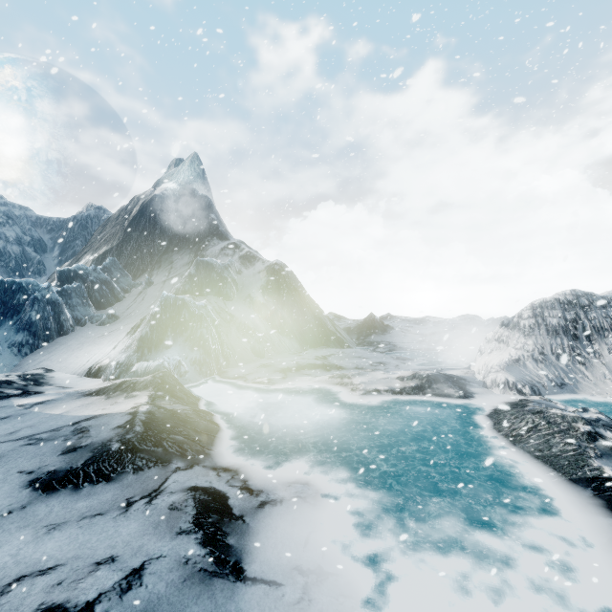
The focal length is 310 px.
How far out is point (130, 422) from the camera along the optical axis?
31.5 feet

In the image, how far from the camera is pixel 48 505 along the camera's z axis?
648cm

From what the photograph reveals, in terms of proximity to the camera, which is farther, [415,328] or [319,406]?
[415,328]

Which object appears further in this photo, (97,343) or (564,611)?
(97,343)

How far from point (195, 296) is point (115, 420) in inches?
817

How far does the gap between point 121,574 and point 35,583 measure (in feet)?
3.83

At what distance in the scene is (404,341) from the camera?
4191 centimetres

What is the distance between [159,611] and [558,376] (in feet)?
61.1

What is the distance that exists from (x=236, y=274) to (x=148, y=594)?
3434 cm

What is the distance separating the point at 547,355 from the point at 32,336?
1395 inches

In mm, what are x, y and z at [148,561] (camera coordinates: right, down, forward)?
(-2442, 3971, 4750)

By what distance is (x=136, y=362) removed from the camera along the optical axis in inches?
786

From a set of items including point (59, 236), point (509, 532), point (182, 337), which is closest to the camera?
point (509, 532)

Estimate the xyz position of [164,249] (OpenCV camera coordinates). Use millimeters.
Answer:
(-19864, -8013, 43094)

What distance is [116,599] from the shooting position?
409 cm

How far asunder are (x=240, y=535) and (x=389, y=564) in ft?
8.72

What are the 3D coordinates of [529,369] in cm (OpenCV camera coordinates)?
(1171, 333, 1605)

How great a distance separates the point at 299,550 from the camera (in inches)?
211

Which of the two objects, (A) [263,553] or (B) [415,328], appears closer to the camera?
(A) [263,553]

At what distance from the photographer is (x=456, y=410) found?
13141 mm

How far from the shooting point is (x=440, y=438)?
1043 centimetres

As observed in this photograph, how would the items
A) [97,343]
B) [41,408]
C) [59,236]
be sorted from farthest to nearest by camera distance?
1. [59,236]
2. [97,343]
3. [41,408]

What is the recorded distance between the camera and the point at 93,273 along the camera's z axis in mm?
34281
